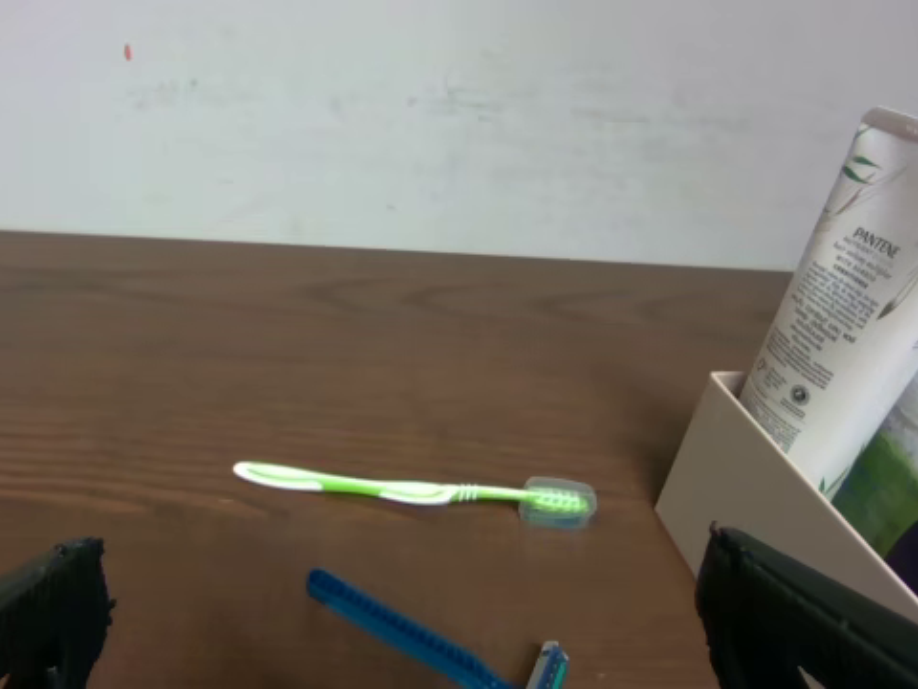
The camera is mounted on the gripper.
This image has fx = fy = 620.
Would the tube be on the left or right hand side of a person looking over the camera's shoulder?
right
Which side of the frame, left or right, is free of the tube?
left
